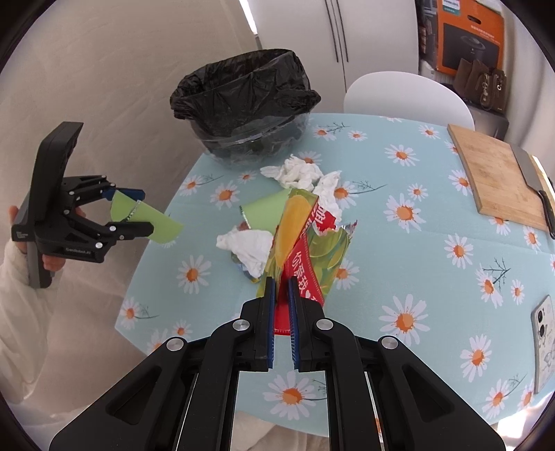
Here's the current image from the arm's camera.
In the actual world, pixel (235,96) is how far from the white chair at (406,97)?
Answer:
approximately 47.2 cm
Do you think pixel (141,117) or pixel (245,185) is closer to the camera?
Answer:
pixel (245,185)
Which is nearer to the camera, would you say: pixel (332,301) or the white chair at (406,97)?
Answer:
pixel (332,301)
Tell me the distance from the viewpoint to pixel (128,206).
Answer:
approximately 20.2 cm
